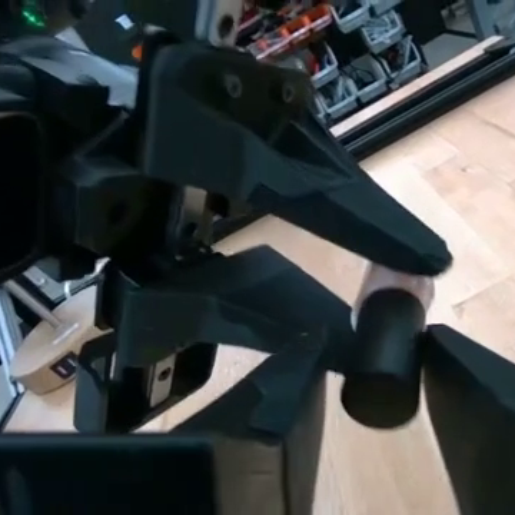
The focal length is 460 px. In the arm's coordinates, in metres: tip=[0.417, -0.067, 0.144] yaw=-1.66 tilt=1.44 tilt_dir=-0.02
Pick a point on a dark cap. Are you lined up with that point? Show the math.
Dark cap: pixel (382, 351)
Spot straight below the gripper: (371, 339)
Error right in the picture: about 0.004 m
Error up in the picture: about -0.015 m
Picture right, in the arm's axes = (cos(yaw), sin(yaw)) = (cos(-1.66), sin(-1.66)) = (-0.089, -0.996)
Picture up, in the arm's axes = (-sin(yaw), cos(yaw)) = (0.996, -0.089)
Move = error right * picture right + error up * picture up = 0.004 * (-0.089, -0.996) + (-0.015) * (0.996, -0.089) = (-0.015, -0.003) m
Target = tip + move = (0.417, -0.067) + (-0.015, -0.003) = (0.402, -0.070) m
Length of the move = sqrt((-0.015)^2 + (-0.003)^2) = 0.015 m
Lined up (within 0.02 m)? 0.015 < 0.02, so yes
